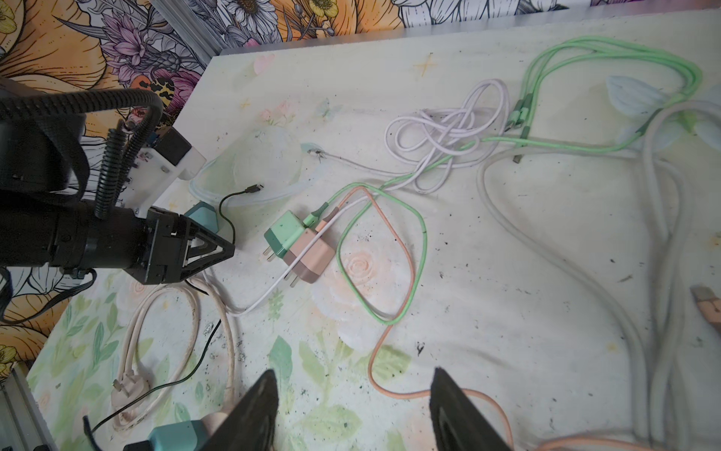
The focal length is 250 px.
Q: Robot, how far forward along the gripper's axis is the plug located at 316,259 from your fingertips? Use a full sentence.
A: Along the gripper's pointing direction, the plug located at 316,259 lies ahead of the fingertips by 6.9 inches.
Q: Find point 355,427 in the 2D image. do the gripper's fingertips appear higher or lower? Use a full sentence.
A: In the 2D image, the gripper's fingertips appear higher than point 355,427.
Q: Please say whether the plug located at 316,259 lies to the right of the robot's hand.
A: No
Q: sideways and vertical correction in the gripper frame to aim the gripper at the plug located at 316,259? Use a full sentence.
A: The alignment correction needed for the plug located at 316,259 in the gripper frame is 1.5 inches to the left and 2.2 inches down.
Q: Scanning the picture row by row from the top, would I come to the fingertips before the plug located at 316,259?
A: No.
